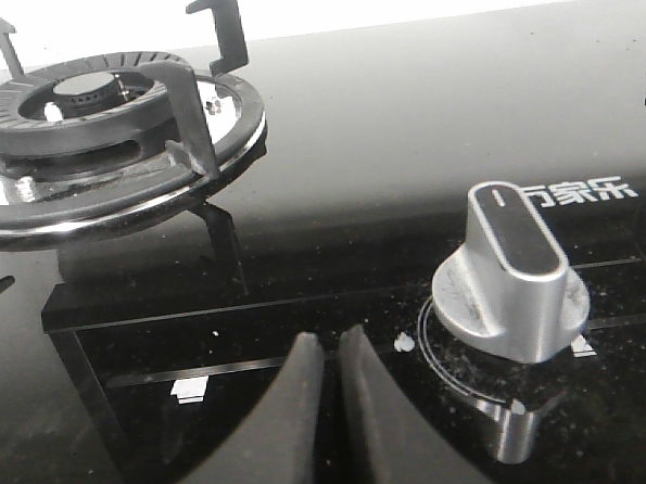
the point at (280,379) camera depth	0.09 meters.
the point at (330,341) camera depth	0.18 meters.
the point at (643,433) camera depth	0.14 meters.
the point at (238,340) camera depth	0.18 meters.
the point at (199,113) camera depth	0.23 meters.
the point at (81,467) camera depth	0.15 meters.
